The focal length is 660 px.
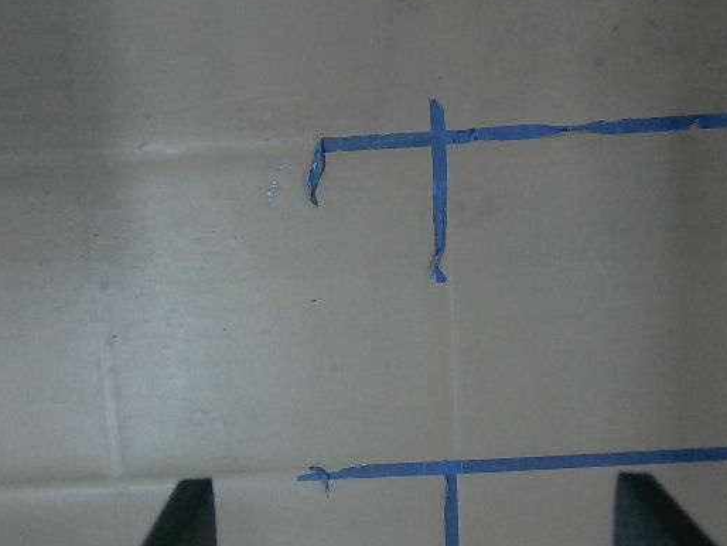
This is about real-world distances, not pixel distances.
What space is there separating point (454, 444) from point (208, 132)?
0.288m

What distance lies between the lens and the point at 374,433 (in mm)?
491

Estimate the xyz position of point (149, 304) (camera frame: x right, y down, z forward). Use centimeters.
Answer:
(-15.5, 2.3, 47.8)

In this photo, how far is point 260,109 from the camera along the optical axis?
0.457m

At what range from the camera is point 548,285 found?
473 mm

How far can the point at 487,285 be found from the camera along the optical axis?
0.473 meters

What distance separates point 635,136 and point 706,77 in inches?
2.44

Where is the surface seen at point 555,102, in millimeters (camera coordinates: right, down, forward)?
(133, -118, 454)

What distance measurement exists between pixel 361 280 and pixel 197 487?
0.337 metres

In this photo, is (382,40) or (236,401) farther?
(236,401)

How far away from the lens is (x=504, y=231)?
1.533 feet

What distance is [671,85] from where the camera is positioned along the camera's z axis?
17.75 inches

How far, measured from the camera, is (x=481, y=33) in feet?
1.467

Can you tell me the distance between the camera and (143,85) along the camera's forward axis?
1.492 feet

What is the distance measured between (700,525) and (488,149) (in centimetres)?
32.5

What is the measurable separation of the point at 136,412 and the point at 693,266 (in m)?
0.418

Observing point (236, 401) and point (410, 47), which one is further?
point (236, 401)

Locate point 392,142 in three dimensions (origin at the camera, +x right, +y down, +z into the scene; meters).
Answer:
(0.020, -0.092, 0.459)

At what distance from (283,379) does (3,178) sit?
0.246 meters

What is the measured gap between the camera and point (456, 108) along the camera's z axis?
1.493ft
